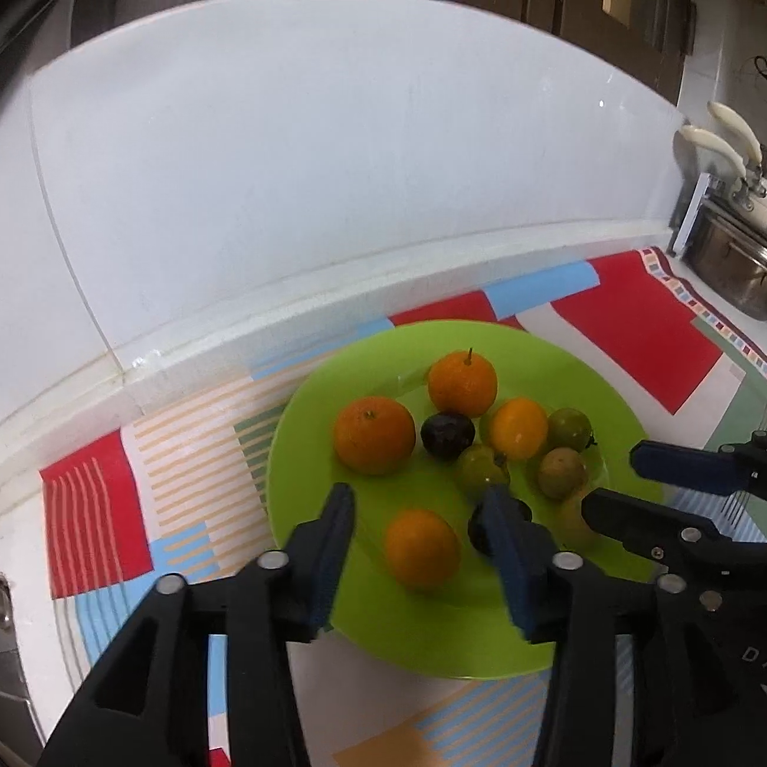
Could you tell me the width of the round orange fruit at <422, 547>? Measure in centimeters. 3.1 cm
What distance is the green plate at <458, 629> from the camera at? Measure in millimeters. 131 mm
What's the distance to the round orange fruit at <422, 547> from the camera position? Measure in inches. 5.4 in
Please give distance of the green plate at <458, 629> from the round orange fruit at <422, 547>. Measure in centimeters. 4.2 cm
